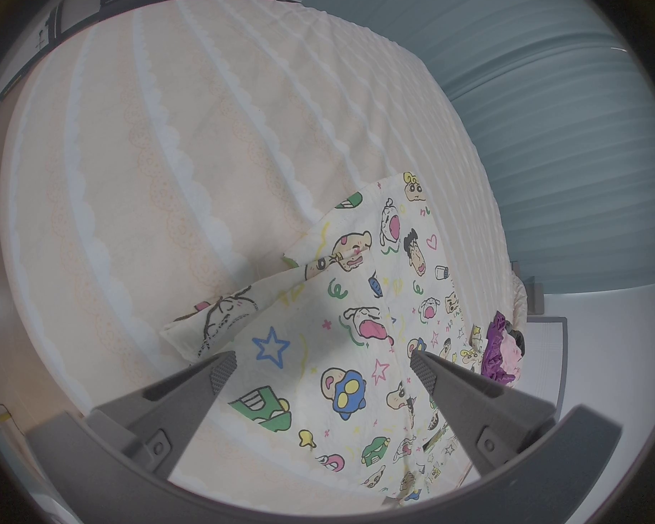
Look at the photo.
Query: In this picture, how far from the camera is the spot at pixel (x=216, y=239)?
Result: Approximately 11.4 centimetres.
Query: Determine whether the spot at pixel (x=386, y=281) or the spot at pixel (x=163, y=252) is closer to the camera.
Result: The spot at pixel (x=163, y=252).
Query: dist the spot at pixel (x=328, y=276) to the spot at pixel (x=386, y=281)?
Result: Approximately 7.5 centimetres.
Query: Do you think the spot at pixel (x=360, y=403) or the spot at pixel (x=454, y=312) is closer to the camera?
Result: The spot at pixel (x=360, y=403).
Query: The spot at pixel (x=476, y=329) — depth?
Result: Approximately 34.9 centimetres.
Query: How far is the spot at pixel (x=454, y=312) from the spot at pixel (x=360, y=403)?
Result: Approximately 24.7 centimetres.
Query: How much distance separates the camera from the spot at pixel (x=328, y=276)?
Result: Approximately 14.9 centimetres.
